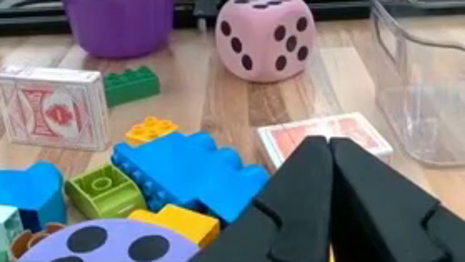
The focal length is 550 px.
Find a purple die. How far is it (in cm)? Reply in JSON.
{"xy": [99, 244], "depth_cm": 23.1}
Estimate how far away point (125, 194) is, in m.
0.364
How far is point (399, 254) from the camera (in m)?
0.063
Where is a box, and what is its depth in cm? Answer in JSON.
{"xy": [54, 107], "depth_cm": 44.9}
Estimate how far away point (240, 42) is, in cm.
56.0
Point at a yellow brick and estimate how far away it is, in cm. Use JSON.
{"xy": [195, 224], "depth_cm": 31.8}
